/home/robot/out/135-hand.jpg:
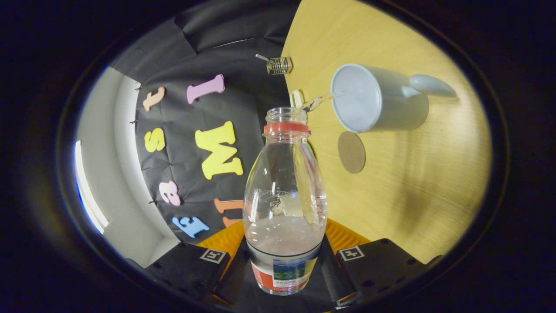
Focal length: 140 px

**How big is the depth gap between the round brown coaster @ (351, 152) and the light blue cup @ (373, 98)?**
174 millimetres

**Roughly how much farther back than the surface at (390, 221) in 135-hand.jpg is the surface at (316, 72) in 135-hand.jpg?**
158 millimetres

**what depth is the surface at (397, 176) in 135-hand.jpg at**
142 millimetres

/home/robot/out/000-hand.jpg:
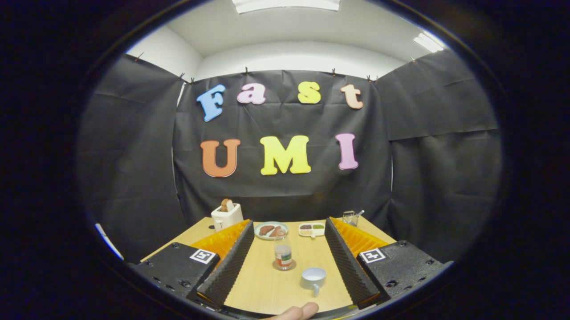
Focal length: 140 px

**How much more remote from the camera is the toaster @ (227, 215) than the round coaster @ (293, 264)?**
248 millimetres

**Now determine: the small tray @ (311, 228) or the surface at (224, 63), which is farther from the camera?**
the surface at (224, 63)

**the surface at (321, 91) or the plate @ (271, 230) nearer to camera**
the plate @ (271, 230)

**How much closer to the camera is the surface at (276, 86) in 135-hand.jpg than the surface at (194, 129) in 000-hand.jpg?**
168 millimetres

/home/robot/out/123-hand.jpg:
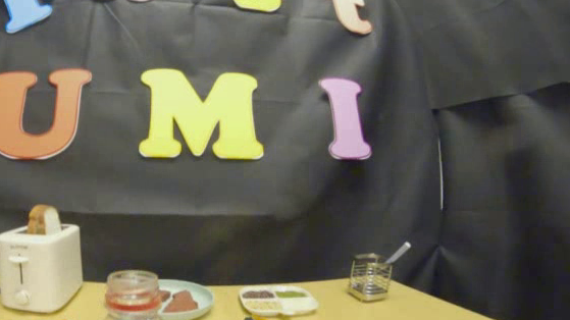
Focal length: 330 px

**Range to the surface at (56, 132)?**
723 millimetres

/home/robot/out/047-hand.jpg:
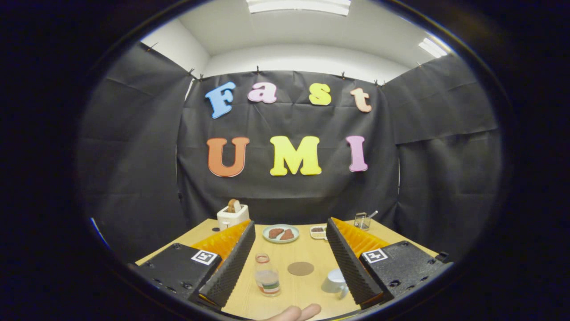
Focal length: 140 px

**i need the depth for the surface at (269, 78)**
1004 millimetres

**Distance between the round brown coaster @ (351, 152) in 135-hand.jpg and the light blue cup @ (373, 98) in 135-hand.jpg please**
191 millimetres

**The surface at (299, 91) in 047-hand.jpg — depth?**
1006 millimetres

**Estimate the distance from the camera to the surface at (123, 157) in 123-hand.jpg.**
789 millimetres

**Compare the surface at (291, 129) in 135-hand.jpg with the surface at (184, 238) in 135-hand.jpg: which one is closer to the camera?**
the surface at (291, 129) in 135-hand.jpg

